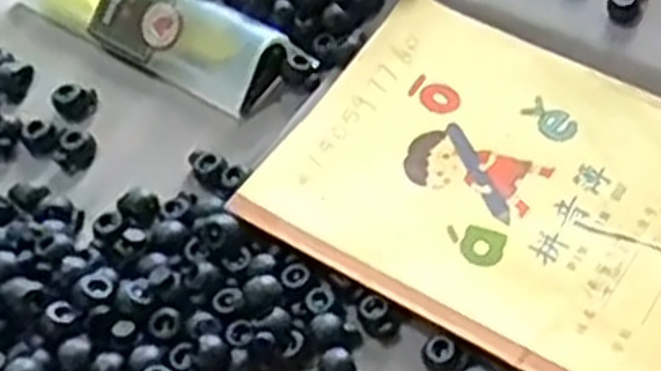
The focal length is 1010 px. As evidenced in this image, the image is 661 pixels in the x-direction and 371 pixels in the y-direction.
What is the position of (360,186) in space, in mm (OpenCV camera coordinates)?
(14, 0, 453)

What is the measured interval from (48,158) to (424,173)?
182 millimetres

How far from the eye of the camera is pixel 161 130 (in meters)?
0.51

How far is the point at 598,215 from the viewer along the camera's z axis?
1.384 feet

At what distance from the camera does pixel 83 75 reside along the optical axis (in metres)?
0.54

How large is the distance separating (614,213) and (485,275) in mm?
63

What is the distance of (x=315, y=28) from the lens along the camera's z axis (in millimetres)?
516

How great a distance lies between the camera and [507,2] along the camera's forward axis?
19.38 inches

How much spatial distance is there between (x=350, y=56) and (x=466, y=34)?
0.06m

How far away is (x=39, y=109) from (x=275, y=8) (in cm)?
12.3

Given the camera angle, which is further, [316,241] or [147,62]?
[147,62]

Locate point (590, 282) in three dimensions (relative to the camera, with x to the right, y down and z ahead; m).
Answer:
(0.106, 0.040, 0.405)

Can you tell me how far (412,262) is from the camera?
42.4 centimetres

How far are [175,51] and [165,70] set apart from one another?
0.040 ft

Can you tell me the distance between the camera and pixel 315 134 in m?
0.47

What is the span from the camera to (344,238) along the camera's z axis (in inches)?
17.15

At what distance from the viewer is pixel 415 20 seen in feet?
1.62

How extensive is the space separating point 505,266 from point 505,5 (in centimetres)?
14.4

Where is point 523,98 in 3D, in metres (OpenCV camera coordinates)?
(0.089, -0.041, 0.462)
